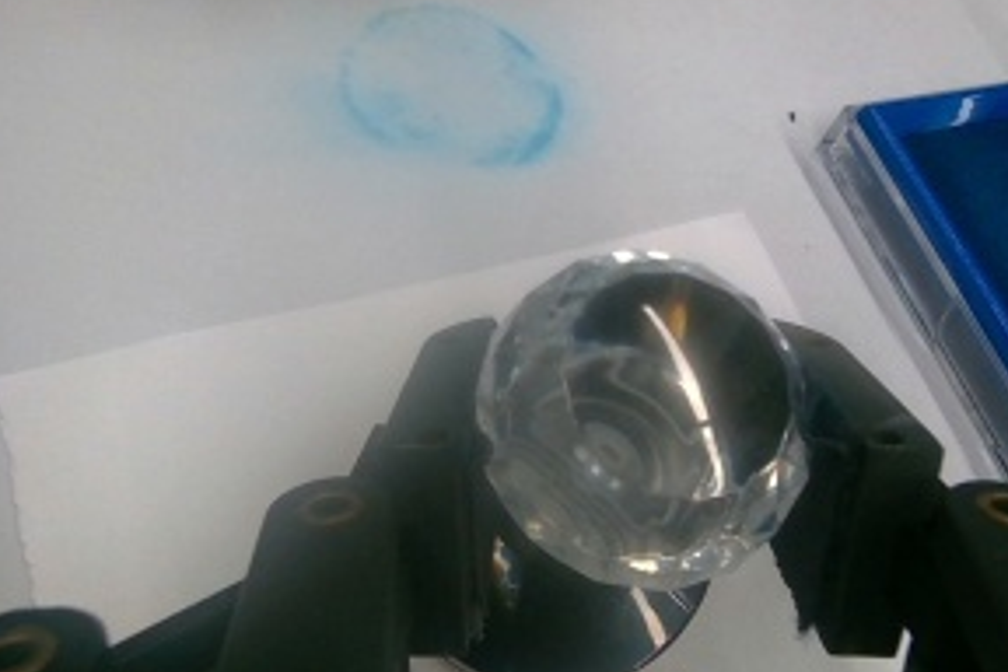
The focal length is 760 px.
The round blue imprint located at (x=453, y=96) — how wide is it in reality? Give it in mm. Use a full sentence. The round blue imprint located at (x=453, y=96) is roughly 49 mm across.
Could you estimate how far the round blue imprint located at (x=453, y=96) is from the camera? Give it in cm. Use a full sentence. The camera is separated from the round blue imprint located at (x=453, y=96) by 16.6 cm.
